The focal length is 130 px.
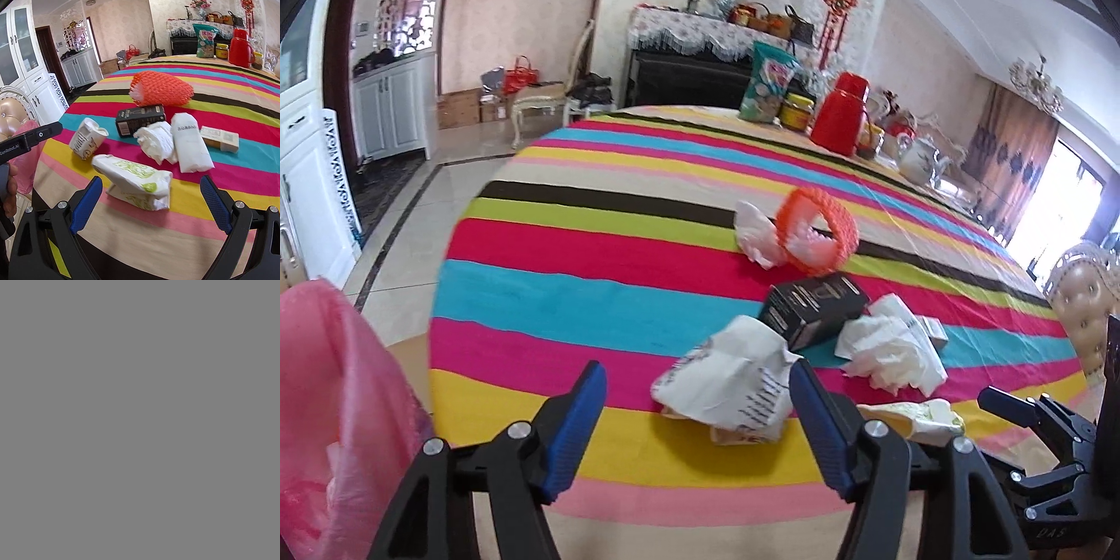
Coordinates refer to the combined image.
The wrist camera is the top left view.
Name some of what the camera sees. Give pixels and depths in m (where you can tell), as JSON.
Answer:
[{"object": "orange foam net", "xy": [161, 90]}, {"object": "black carton", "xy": [140, 119], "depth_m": 0.216}, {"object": "small cream box", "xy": [219, 139], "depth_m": 0.177}, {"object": "white wrapped packet", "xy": [191, 142], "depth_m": 0.165}, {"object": "round bench", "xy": [258, 121], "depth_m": 0.203}]

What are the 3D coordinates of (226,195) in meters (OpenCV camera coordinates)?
(0.060, 0.040, 0.073)

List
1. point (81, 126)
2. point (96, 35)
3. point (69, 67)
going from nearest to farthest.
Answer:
point (81, 126) < point (69, 67) < point (96, 35)

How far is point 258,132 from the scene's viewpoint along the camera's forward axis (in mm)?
183

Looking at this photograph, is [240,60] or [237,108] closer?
[237,108]

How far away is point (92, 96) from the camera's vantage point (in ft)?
1.432

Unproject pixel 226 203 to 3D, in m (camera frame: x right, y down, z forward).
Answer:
(0.055, 0.042, 0.066)

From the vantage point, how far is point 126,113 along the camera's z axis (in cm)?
23.3

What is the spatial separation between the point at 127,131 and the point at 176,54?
224.3cm

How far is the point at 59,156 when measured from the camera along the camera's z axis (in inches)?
9.79

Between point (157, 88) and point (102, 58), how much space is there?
173.98 inches

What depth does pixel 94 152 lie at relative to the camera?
235 millimetres

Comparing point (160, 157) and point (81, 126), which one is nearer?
point (160, 157)

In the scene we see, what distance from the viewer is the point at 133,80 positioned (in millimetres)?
246

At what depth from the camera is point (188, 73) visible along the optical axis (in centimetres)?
43.9

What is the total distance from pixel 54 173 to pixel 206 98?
38.5 centimetres

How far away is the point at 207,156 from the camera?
0.503 feet

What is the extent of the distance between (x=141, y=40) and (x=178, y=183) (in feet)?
13.697
